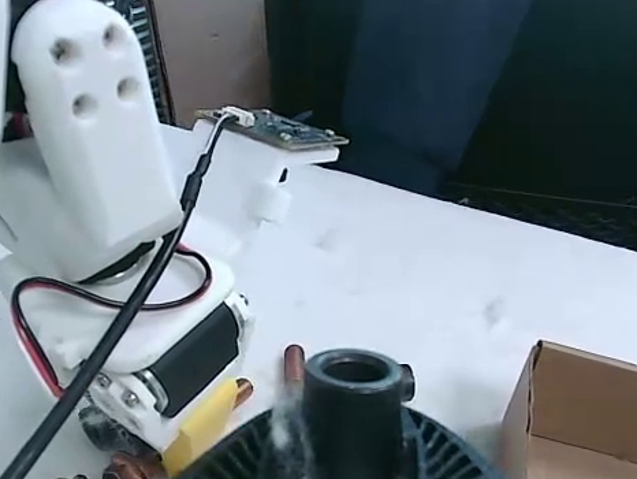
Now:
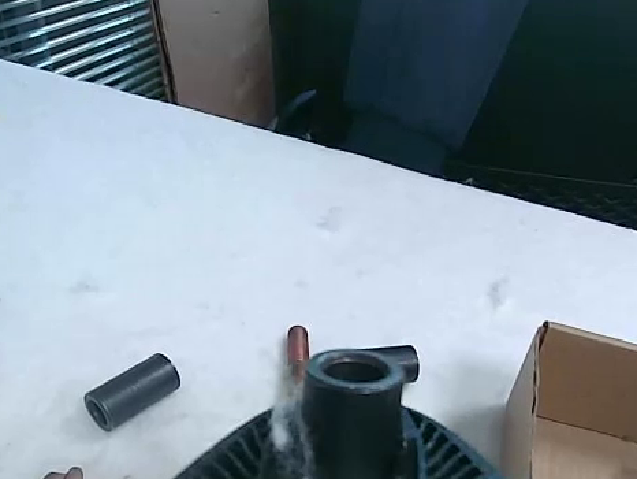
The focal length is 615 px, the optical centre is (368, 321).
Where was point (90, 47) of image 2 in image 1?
hidden
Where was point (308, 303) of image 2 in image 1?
[303, 321]
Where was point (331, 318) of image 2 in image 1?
[327, 336]
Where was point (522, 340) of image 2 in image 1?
[517, 359]
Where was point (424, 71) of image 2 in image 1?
[419, 94]
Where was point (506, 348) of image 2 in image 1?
[501, 368]
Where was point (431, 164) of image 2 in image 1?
[427, 185]
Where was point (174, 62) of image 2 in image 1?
[172, 83]
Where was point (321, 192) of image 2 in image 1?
[318, 212]
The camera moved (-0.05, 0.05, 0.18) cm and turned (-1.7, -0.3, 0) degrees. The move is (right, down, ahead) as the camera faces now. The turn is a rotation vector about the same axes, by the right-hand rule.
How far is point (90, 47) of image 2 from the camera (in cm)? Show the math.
Same point in image 1: hidden, so can't triangulate
Depth by eye ≈ 115.3 cm
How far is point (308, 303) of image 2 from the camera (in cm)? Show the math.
Same point in image 1: (303, 321)
Lens distortion: small
Without the rotation = (303, 321) rotated by (1.7, 0.3, 0) degrees = (306, 303)
Shift in x = 306 − 308 = -2 px, too small to triangulate
Depth by eye ≈ 33.2 cm
